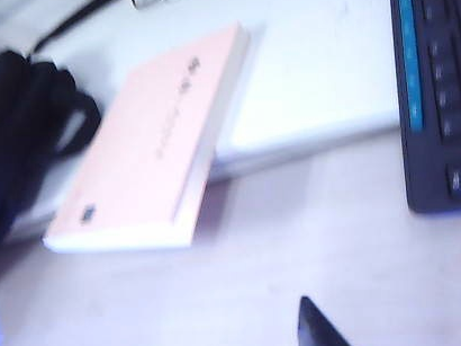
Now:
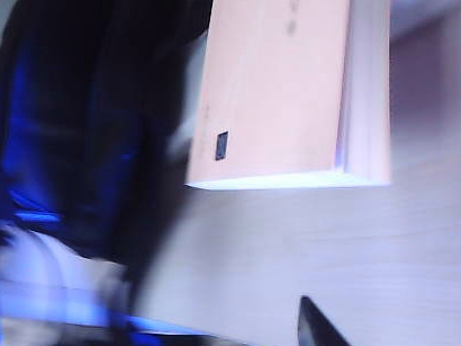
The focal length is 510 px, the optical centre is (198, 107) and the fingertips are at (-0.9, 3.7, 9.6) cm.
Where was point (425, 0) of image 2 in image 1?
[228, 163]
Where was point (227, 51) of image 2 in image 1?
[105, 160]
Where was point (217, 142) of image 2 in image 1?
[84, 210]
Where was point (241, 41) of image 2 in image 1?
[119, 155]
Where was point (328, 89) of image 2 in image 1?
[175, 187]
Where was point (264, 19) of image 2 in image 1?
[141, 146]
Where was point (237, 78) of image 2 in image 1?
[111, 175]
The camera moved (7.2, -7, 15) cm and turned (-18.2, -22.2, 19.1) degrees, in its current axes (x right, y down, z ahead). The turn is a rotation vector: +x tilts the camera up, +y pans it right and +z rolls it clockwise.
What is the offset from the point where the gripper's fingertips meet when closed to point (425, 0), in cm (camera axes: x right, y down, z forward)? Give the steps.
In image 1: (228, 163)
Lens distortion: small
With the camera's turn undone = (228, 163) rotated by (18.2, 22.2, -19.1) degrees = (433, -54)
Disparity in y = -54 - 0 = -54 px
Pixels from centre = -54 - 107 = -161 px
Depth = (focal length * move down - pixels from centre * move ahead) / disparity = (510 * (-7) - (-161) * 15) / (-54) = (-3570 - (-2415)) / (-54) = -1155 / (-54) = 21.4 cm
Right of the camera = (x - centre x) * depth / focal length = (425 - 198) * 21.4 / 510 = 9.5 cm
Down from the camera = (y - centre y) * depth / focal length = (0 - 107) * 21.4 / 510 = -4.5 cm
From the fingertips = (right, down, depth) - fingertips = (9.5, -4.5, 21.4) - (-0.9, 3.7, 9.6) = (10.4, -8.2, 11.8) cm
If I closed now, would that point be between the fingertips? no
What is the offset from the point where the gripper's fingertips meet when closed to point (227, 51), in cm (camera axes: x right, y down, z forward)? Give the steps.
In image 1: (105, 160)
Lens distortion: small
With the camera's turn undone = (105, 160) rotated by (18.2, 22.2, -19.1) degrees = (298, -9)
Disparity in x = 298 - 227 = 71 px
Pixels from centre = 298 - 198 = 100 px
Depth = (focal length * move right - pixels from centre * move ahead) / disparity = (510 * 7.2 - 100 * 15) / 71 = (3672 - 1500) / 71 = 2172 / 71 = 30.6 cm
Right of the camera = (x - centre x) * depth / focal length = (227 - 198) * 30.6 / 510 = 1.7 cm
Down from the camera = (y - centre y) * depth / focal length = (51 - 107) * 30.6 / 510 = -3.4 cm
From the fingertips = (right, down, depth) - fingertips = (1.7, -3.4, 30.6) - (-0.9, 3.7, 9.6) = (2.6, -7.1, 21.0) cm
If I closed now, would that point be between the fingertips? no
